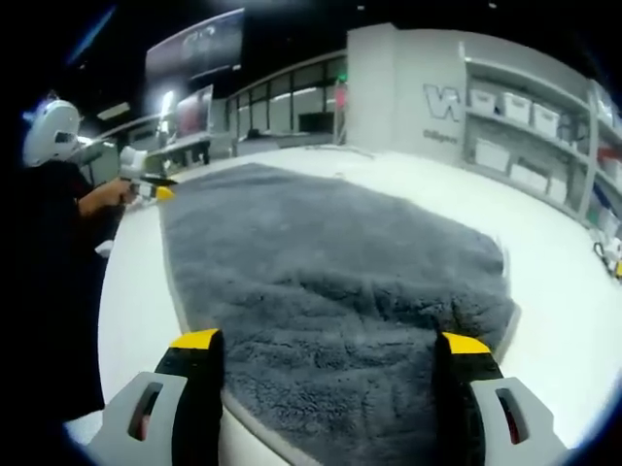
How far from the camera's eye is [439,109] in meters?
1.881

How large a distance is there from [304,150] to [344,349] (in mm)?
959

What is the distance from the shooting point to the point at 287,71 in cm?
363.4

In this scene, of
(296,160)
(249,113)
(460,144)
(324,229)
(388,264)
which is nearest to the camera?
(388,264)

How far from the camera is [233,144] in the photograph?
10.133 ft

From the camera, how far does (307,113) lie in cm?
387.7

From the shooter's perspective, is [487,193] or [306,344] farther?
[487,193]

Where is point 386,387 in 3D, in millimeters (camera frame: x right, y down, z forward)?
(31, 71, 79)

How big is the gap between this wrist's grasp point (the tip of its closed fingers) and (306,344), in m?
0.027

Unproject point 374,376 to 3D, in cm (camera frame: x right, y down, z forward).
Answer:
(2.7, 7.0, 8.9)

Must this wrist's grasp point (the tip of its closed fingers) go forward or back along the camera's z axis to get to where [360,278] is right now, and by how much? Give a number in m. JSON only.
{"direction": "forward", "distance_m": 0.032}

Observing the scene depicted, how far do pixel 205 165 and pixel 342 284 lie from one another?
2.881 ft

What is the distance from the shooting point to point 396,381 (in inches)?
3.20

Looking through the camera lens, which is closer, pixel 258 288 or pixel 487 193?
pixel 258 288

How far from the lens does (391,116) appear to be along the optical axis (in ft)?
7.314

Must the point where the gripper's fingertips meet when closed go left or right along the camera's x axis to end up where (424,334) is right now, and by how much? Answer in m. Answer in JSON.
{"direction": "right", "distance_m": 0.052}

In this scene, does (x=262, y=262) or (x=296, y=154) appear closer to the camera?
(x=262, y=262)

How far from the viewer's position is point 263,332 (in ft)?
0.386

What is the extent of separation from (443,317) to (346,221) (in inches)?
6.19

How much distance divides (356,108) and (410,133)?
843 millimetres

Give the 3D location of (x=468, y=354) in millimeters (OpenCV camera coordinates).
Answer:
(68, 53, 68)

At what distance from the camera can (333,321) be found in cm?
12.5

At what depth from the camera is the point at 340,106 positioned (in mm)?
2484

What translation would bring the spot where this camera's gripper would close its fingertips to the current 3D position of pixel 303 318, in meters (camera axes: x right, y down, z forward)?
(-0.024, -0.005, 0.000)

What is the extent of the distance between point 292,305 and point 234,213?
19.2 centimetres

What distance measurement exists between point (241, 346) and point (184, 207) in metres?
0.315

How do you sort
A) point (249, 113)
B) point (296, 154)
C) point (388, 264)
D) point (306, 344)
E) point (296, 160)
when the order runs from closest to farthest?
point (306, 344) < point (388, 264) < point (296, 160) < point (296, 154) < point (249, 113)
